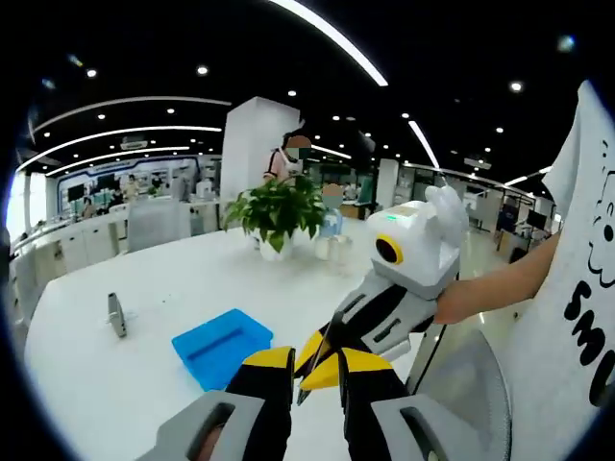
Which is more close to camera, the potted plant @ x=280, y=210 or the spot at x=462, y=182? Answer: the potted plant @ x=280, y=210
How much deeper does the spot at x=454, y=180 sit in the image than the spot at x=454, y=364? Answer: approximately 442.3 centimeters
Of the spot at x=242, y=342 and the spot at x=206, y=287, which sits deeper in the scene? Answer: the spot at x=206, y=287
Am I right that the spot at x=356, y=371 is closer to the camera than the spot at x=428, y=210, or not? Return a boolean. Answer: true
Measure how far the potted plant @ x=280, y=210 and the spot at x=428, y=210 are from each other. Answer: approximately 58.7 centimeters
